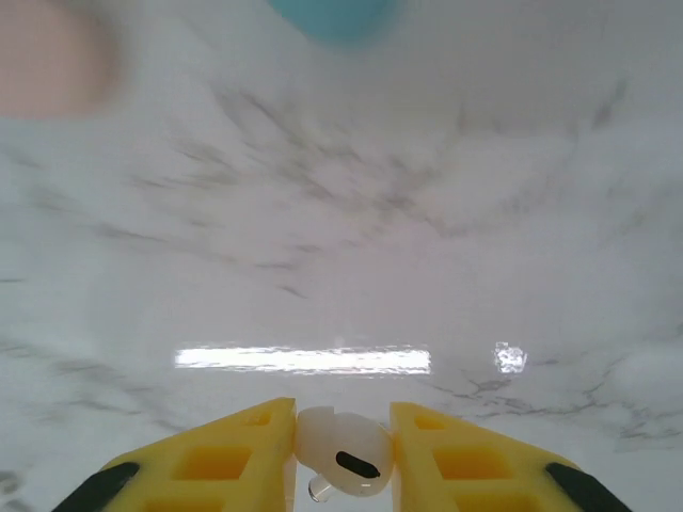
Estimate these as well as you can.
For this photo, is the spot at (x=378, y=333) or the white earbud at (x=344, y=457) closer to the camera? white earbud at (x=344, y=457)
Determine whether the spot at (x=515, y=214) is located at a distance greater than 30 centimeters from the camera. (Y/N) N.
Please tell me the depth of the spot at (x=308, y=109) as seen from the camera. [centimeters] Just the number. 16.1
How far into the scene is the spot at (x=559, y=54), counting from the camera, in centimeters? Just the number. 14.4
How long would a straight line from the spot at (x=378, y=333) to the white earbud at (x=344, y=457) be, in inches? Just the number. 4.1
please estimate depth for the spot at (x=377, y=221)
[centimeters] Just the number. 17.1
